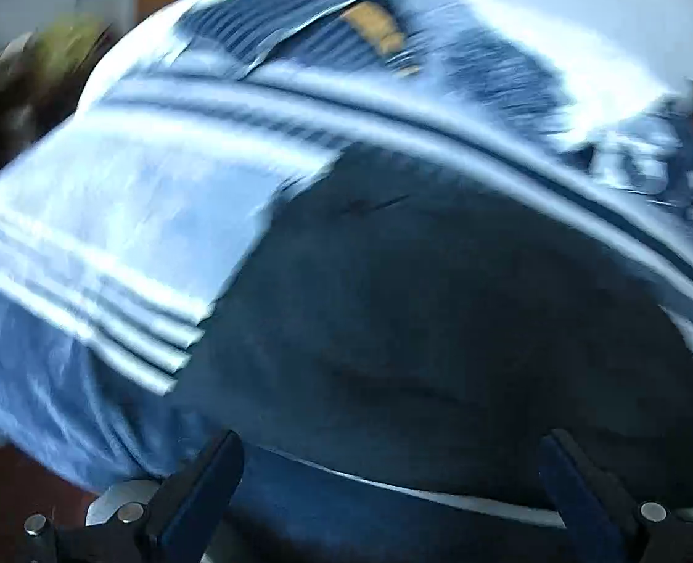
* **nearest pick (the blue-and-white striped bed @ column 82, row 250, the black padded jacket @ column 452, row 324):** The black padded jacket
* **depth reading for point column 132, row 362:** 27.5 centimetres
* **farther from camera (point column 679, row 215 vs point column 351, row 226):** Point column 679, row 215
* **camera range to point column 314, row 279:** 26.5 centimetres
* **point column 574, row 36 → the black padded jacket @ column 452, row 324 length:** 105.6 centimetres
